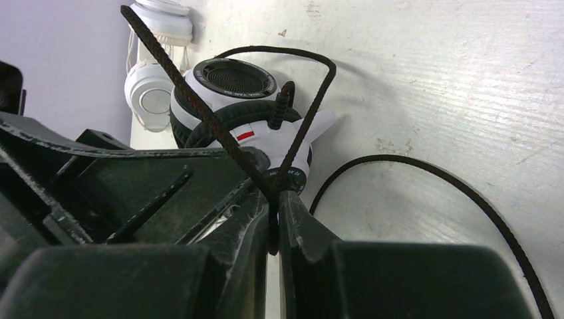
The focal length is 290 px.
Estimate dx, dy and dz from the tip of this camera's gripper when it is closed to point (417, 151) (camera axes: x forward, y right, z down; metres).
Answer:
(0.032, 0.090, -0.023)

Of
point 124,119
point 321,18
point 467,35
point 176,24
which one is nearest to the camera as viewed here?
point 467,35

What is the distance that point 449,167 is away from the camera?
168 mm

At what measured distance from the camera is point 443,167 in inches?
6.70

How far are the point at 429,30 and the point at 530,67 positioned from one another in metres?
0.057

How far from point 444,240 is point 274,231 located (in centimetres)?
11.3

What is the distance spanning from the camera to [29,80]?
1.752 feet

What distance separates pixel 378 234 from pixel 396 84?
0.341 feet

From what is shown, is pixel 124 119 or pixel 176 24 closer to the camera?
pixel 176 24

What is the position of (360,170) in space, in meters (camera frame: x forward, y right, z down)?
(0.212, 0.059, 0.008)

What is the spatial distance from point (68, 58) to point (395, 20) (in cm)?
62.2

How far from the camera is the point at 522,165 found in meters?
0.143

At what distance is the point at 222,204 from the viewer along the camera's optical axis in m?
0.130

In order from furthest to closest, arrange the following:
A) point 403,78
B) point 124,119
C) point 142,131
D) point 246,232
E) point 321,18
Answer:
point 124,119, point 142,131, point 321,18, point 403,78, point 246,232

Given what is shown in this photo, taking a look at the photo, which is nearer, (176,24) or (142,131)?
(176,24)

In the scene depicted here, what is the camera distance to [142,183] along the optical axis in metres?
0.135

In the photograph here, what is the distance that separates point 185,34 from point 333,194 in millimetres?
294

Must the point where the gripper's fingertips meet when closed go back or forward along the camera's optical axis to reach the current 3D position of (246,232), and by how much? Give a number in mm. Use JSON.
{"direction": "back", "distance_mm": 63}

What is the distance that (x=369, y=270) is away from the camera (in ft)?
0.105

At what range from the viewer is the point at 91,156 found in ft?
0.413

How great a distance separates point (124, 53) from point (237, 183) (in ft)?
2.032

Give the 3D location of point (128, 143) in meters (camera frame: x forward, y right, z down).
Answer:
(0.689, -0.364, -0.036)

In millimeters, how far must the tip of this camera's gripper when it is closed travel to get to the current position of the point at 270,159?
40

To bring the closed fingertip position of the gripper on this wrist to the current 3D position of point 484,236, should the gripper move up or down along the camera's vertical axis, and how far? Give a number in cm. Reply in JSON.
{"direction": "down", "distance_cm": 2.4}

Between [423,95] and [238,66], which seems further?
[238,66]

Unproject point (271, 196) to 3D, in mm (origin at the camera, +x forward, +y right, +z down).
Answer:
(130, -4, 17)

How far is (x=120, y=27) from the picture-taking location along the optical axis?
59.2cm
